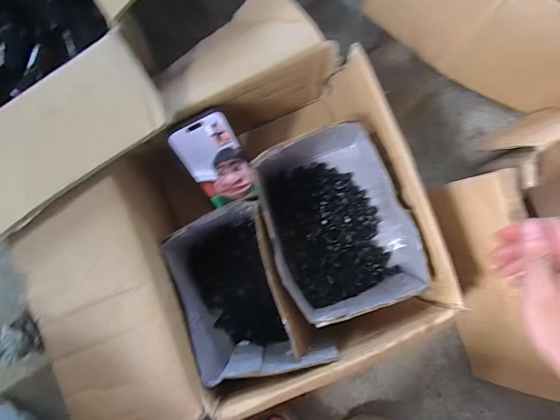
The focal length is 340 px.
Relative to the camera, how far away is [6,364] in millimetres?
488

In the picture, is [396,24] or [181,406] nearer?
[181,406]

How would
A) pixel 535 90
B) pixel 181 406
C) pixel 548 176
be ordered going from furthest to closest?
pixel 535 90
pixel 548 176
pixel 181 406

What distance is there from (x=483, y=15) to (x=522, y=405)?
51.5 cm

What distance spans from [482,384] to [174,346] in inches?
16.58

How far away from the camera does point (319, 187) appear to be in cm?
46.4

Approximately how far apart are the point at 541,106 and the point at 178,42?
52.4cm

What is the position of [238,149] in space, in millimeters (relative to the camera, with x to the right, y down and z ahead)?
(-52, -76, 425)

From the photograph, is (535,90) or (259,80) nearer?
(259,80)

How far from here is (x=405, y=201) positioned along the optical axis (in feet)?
1.247

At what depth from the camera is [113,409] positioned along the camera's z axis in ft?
1.176

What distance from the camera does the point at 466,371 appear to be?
1.567ft

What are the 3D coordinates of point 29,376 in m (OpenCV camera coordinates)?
(-0.368, 0.245, 0.503)

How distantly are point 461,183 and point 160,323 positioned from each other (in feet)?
1.205

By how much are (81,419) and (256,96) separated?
0.414 metres

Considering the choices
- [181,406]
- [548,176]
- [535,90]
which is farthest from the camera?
[535,90]

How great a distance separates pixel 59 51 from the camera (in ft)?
1.483

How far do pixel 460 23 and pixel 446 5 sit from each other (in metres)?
0.030

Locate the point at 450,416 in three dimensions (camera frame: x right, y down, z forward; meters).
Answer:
(0.237, 0.286, 0.476)

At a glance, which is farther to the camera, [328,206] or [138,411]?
[328,206]

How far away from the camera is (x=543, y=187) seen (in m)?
0.407

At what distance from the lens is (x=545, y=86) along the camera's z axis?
44.6 centimetres

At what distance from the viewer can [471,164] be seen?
0.494 meters
